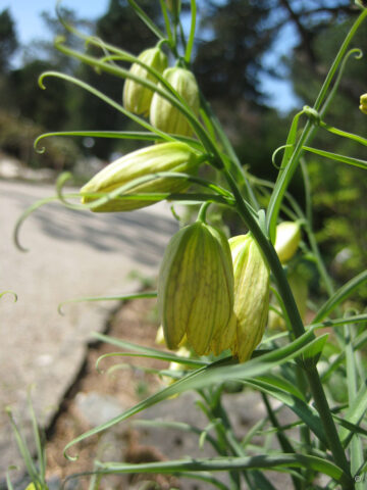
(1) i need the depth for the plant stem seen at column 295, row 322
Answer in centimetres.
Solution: 19 cm
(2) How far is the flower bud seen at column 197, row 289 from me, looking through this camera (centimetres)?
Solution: 19 cm
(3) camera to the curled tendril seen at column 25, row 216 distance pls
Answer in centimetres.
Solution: 16 cm
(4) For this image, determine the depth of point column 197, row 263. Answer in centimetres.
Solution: 19 cm
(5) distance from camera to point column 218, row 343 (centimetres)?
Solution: 19 cm
